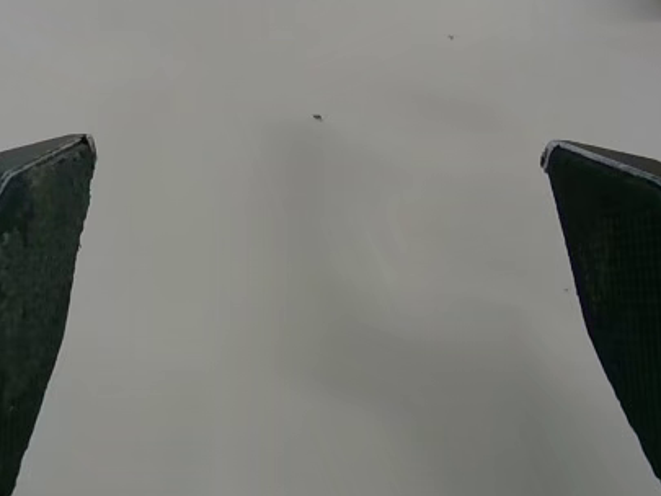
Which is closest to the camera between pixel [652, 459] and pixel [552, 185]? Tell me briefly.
Pretty sure it's pixel [652, 459].
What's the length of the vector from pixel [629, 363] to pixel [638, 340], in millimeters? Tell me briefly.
It comes to 4 mm.
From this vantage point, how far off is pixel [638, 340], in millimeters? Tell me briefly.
78 mm.
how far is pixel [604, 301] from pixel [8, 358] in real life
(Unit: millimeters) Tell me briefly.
roughly 73 mm
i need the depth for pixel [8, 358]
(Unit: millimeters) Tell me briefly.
The depth is 68 mm.
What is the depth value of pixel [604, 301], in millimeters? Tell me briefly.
Approximately 86 mm.
